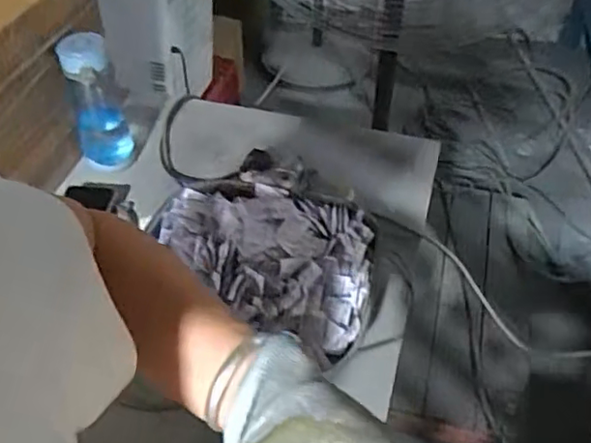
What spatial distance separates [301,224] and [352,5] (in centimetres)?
190.0

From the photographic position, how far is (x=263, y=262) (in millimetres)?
792

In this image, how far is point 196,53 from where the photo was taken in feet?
6.201

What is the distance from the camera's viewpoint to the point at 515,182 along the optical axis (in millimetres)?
2127

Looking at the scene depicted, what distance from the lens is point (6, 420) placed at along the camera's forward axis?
8.37 inches

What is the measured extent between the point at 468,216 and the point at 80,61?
1.320m

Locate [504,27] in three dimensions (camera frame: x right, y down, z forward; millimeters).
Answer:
(858, -795, 2513)

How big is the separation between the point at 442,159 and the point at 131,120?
1.320 m

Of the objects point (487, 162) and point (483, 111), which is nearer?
point (487, 162)

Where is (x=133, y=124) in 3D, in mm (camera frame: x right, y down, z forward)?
(-299, -180, 1141)

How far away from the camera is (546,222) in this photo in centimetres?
193.7

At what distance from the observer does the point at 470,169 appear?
2.130 metres

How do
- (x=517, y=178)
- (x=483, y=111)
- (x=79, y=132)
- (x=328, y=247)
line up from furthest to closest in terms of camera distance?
(x=483, y=111)
(x=517, y=178)
(x=79, y=132)
(x=328, y=247)

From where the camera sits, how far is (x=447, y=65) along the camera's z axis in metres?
2.591

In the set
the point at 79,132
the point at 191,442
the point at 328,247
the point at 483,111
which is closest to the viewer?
the point at 191,442

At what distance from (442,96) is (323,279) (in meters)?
1.928

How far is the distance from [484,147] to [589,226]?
1.764 feet

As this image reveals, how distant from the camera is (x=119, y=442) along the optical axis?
68.7 centimetres

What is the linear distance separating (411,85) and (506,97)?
0.407 m

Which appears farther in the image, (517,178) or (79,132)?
(517,178)

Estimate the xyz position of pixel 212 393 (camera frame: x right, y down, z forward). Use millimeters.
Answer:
(-44, 91, 321)

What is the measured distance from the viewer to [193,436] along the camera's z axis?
0.682 metres

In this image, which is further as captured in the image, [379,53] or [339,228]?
[379,53]
